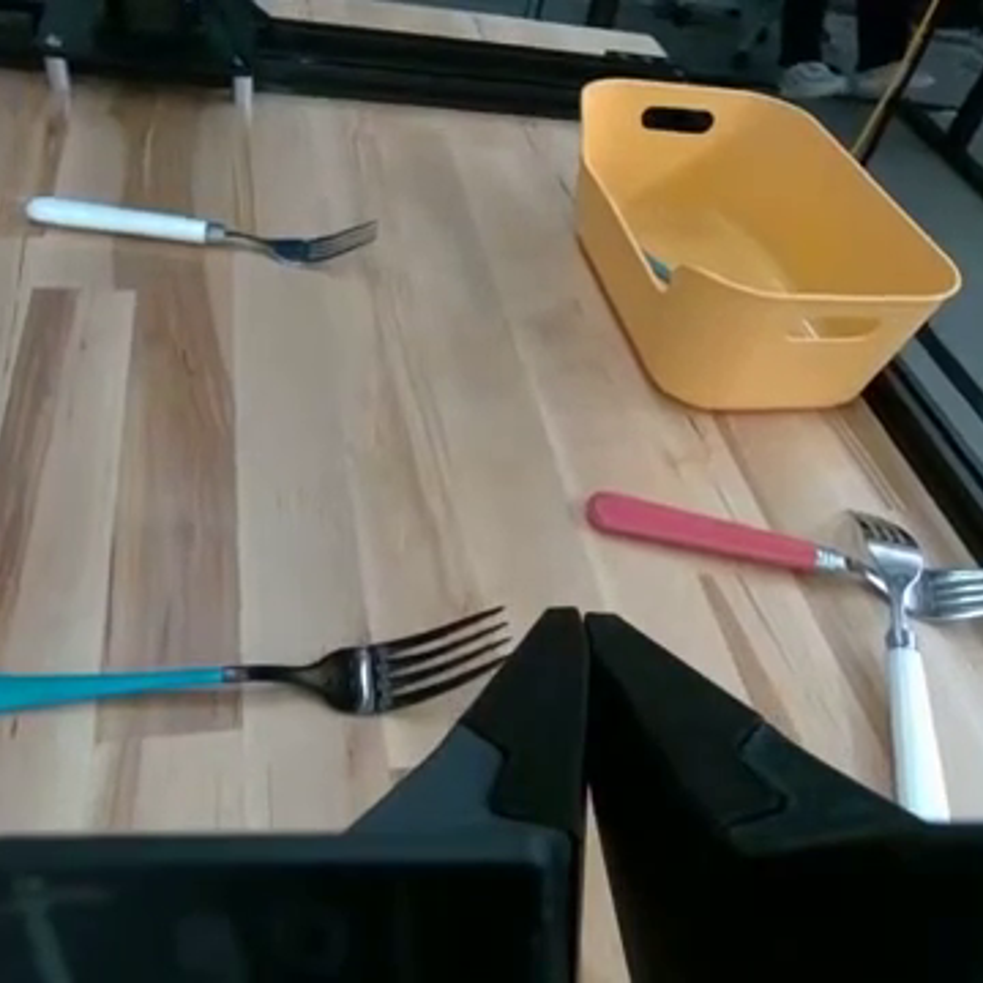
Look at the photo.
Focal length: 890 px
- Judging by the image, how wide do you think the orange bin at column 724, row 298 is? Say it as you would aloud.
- Twenty-two centimetres.
